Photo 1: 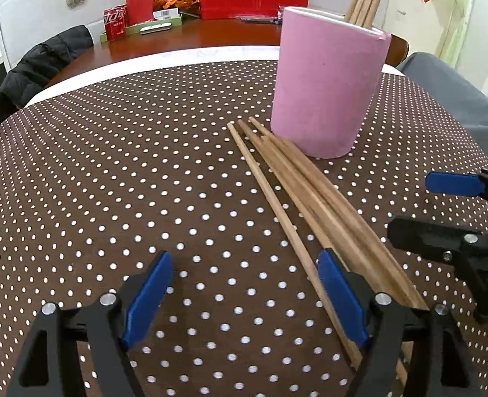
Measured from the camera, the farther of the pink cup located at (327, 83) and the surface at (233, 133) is the surface at (233, 133).
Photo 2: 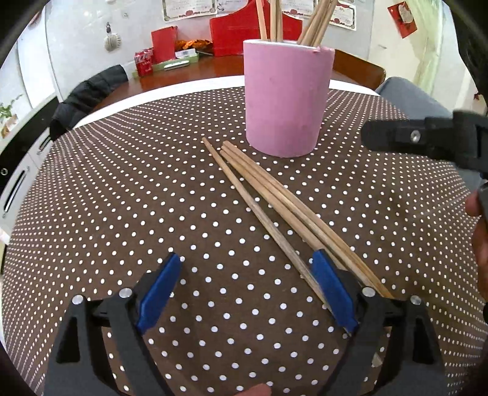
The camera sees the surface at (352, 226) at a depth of 13.1 centimetres.
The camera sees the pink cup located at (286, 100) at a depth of 13.3 centimetres.
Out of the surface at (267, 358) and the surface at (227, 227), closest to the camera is the surface at (267, 358).
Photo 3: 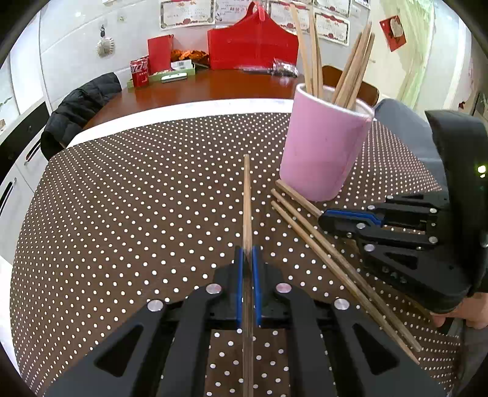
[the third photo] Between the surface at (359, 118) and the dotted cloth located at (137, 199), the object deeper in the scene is the dotted cloth located at (137, 199).
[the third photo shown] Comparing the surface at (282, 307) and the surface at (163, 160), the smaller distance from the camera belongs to the surface at (282, 307).
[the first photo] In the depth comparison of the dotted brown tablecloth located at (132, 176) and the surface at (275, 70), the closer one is the dotted brown tablecloth located at (132, 176).
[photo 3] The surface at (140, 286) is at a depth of 12.8 centimetres.
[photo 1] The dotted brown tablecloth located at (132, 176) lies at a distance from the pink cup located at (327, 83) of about 15.4 centimetres.
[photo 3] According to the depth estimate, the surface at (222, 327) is 6.5 centimetres from the camera.
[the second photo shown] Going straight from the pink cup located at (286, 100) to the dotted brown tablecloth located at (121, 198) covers 17.1 centimetres.
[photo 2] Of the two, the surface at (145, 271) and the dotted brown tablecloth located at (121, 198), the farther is the dotted brown tablecloth located at (121, 198).
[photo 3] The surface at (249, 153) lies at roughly 24.3 centimetres from the camera.
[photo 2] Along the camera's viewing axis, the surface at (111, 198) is 15.2 centimetres out.
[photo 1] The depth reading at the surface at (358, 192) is 15.6 centimetres.
